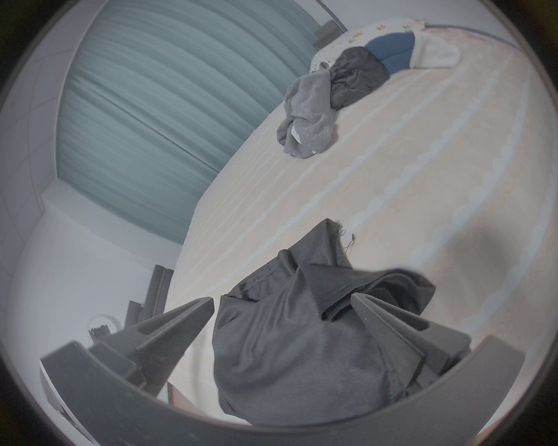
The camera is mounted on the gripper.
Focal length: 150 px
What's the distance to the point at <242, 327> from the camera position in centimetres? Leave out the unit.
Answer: 19.4
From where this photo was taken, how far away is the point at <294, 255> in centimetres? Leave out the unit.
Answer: 19.8
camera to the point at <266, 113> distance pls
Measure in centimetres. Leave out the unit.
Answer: 115.3
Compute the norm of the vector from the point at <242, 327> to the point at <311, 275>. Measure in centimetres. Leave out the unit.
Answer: 14.1
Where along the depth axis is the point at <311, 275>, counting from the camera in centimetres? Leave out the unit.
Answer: 14.5
